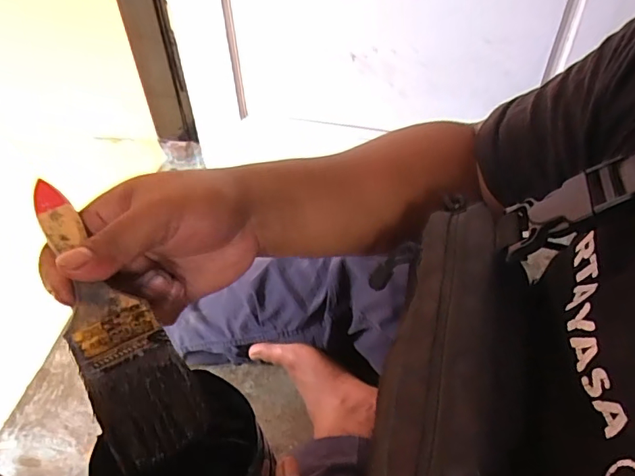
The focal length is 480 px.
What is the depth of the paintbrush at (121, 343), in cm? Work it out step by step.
Opposite edges: (37, 182), (173, 456)
True size across the line of sight ~ 15.6 cm
Size in pixels = sqrt((173 - 37)**2 + (456 - 182)**2) = 306 px
Depth = focal length * true size / size in pixels = 480 * 15.6 / 306 = 24.5 cm
